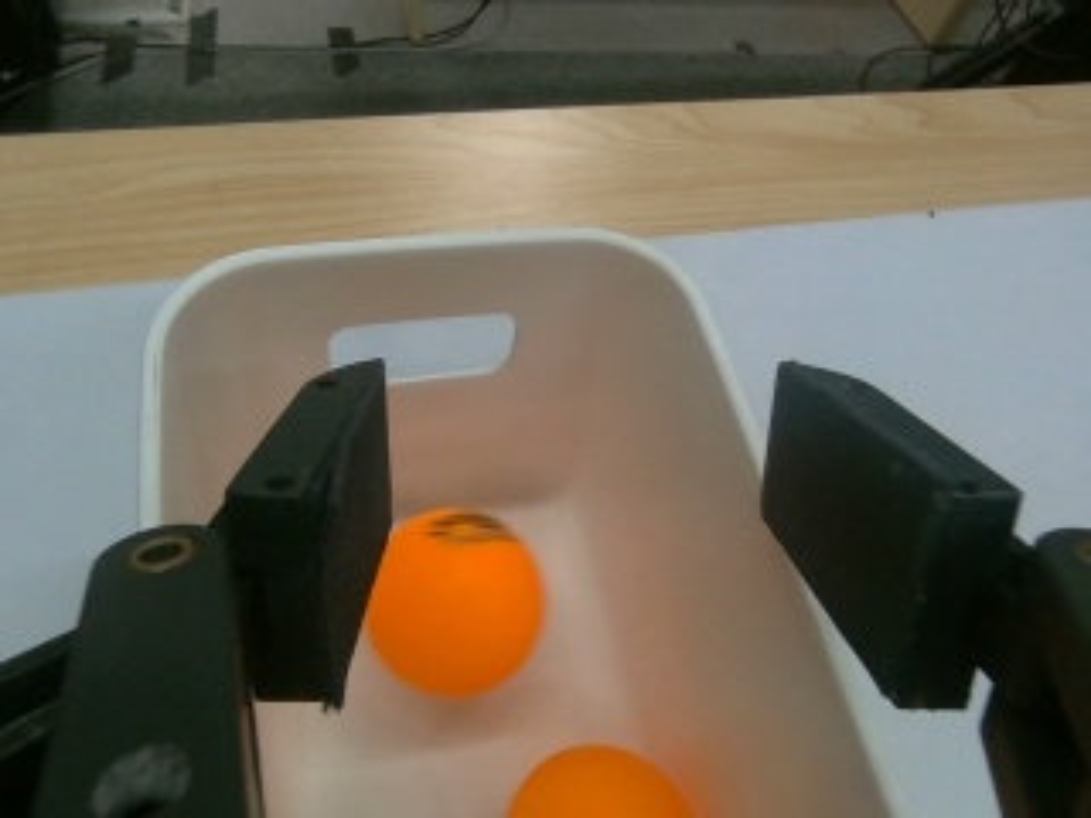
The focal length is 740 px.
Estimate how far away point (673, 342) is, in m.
0.15
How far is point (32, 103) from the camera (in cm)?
129.7
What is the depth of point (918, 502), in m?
0.07
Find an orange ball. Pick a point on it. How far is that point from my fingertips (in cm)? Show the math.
Where the fingertips would meet: at (570, 422), depth ≈ 11.2 cm
Orange ball: at (458, 604), depth ≈ 16.3 cm
Ahead = object depth - fingertip depth = 16.3 - 11.2 = 5.1 cm
Right of the fingertips ≈ -2.0 cm
Down from the fingertips ≈ 4.1 cm
Total distance = √(ahead² + right² + down²) = √(5.1² + (-2.0)² + 4.1²) = 6.8 cm
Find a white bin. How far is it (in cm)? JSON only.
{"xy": [591, 437], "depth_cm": 19.1}
